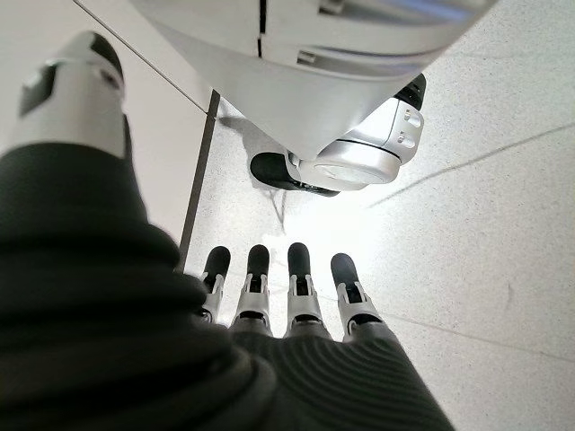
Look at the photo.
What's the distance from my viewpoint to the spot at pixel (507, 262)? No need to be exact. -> 50cm.
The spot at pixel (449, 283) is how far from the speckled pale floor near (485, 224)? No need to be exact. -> 13cm.
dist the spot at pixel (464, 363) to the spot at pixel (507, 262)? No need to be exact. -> 21cm.
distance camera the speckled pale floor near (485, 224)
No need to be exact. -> 50cm.
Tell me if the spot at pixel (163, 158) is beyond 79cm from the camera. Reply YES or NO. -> NO.
